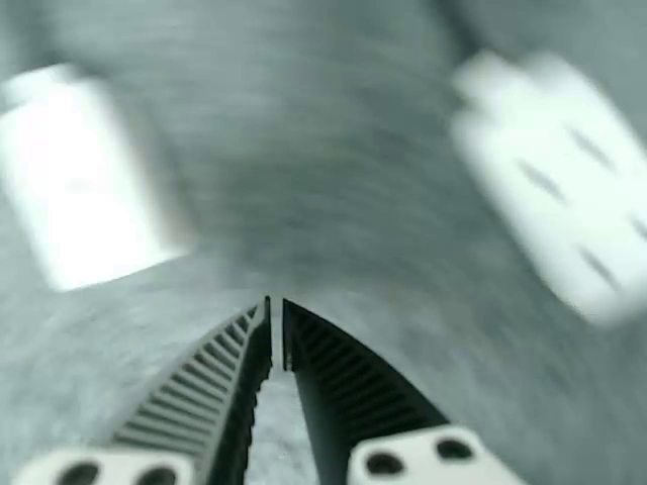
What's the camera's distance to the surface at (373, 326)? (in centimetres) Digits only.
13.4
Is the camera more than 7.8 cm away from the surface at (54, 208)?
Yes
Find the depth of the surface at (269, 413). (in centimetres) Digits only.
14.3
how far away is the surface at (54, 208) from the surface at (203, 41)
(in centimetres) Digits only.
5.9
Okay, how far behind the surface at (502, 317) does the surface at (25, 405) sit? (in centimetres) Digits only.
2.8
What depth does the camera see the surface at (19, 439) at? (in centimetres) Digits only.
15.9
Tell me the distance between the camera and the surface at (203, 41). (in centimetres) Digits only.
12.4
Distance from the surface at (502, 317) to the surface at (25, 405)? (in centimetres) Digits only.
15.8
